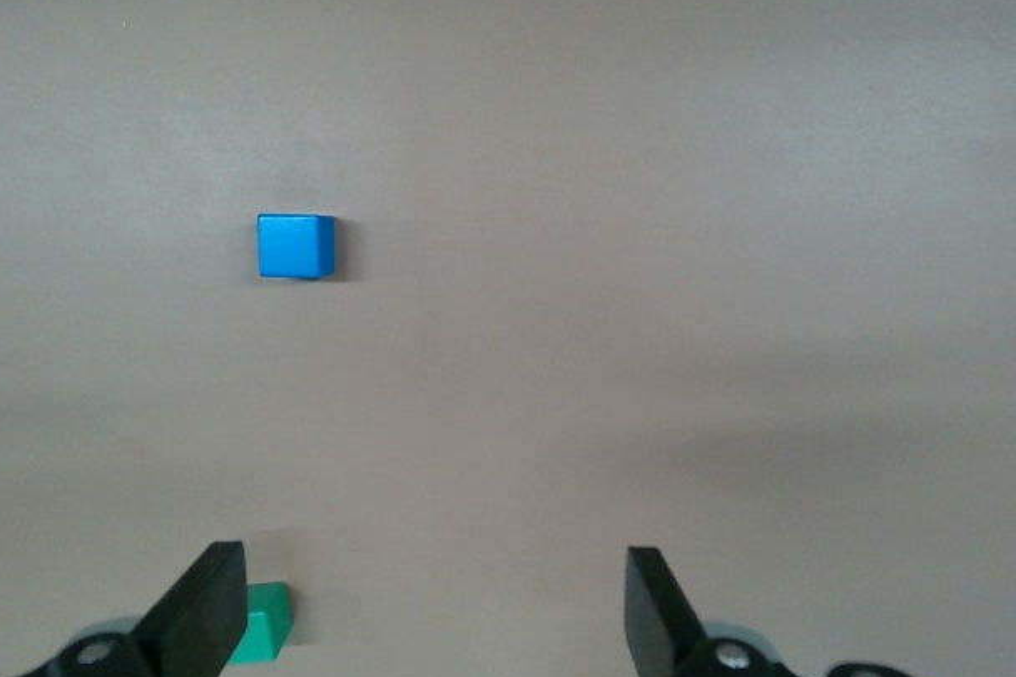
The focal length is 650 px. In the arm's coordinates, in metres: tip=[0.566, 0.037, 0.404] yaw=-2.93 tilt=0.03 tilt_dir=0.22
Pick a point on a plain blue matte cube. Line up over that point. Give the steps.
Plain blue matte cube: at (298, 241)
Going straight down, the gripper lands at: (483, 341)
Gap right in the picture ≈ -0.145 m
Gap up in the picture ≈ 0.087 m
Picture right, in the arm's axes = (cos(yaw), sin(yaw)) = (cos(-2.93), sin(-2.93)) = (-0.978, -0.210)
Picture up, in the arm's axes = (-sin(yaw), cos(yaw)) = (0.210, -0.978)
Move = gap right × picture right + gap up × picture up = -0.145 × (-0.978, -0.210) + 0.087 × (0.210, -0.978) = (0.160, -0.055) m
Target = tip + move = (0.566, 0.037) + (0.160, -0.055) = (0.726, -0.018) m
Distance to move = √(0.160² + (-0.055)²) = 0.169 m
Lined up before moving (within 0.02 m)? 0.169 ≥ 0.02, so no
